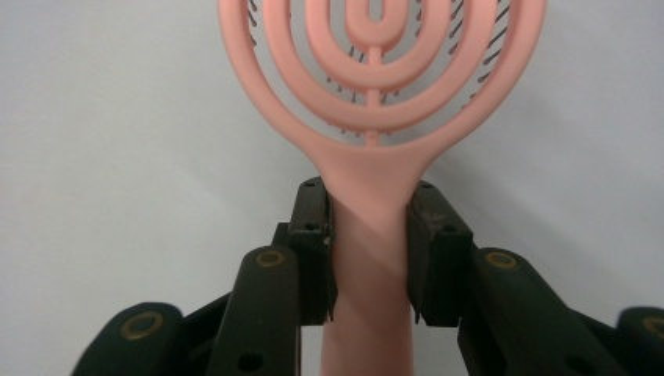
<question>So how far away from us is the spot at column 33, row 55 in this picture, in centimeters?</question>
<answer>17.4</answer>
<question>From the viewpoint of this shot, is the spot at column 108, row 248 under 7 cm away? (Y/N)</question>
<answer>N</answer>
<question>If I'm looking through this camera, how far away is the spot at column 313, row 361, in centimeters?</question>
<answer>14.3</answer>
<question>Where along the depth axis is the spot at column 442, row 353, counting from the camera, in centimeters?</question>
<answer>14.4</answer>
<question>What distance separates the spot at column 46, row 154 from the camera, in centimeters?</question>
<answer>16.5</answer>
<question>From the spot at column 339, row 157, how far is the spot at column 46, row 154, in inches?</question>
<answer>6.6</answer>
